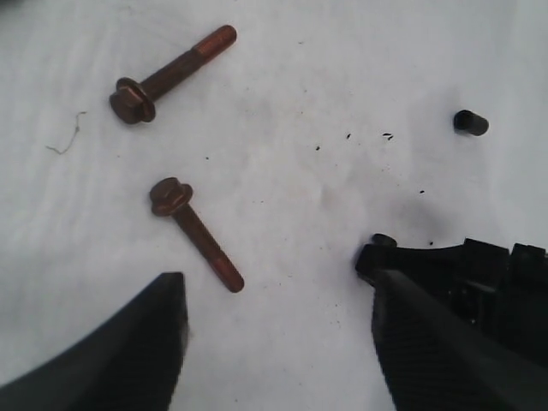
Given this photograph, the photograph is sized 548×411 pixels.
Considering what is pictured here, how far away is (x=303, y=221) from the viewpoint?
0.863 ft

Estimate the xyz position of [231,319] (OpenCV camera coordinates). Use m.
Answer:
(-0.023, 0.072, 0.230)

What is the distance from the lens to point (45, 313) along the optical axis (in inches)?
6.66

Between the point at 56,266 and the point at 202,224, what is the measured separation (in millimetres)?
66

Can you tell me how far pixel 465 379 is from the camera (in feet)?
0.23

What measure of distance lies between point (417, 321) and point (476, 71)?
1.251ft

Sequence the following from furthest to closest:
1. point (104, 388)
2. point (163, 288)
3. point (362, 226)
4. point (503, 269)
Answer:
point (362, 226)
point (503, 269)
point (163, 288)
point (104, 388)

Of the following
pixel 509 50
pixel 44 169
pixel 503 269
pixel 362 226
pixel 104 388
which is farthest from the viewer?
pixel 509 50

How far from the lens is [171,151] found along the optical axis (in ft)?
0.66

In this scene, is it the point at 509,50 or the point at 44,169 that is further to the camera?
the point at 509,50

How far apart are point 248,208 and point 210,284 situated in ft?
0.15

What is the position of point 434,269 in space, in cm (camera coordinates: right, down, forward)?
(9.2, 4.7, 24.5)

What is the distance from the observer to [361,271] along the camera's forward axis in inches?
11.54

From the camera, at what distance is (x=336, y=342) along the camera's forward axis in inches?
11.48

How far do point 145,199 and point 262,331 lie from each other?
10.7 cm

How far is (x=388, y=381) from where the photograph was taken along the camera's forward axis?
10.8 cm

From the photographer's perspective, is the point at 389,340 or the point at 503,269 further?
the point at 503,269

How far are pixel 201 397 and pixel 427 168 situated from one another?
9.86 inches

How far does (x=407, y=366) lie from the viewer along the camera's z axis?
0.10 meters

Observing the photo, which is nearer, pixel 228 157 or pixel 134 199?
pixel 134 199

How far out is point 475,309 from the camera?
0.22m

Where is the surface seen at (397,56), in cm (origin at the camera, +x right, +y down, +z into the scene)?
(9.2, -9.8, 31.9)

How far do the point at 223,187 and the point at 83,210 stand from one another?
0.230ft
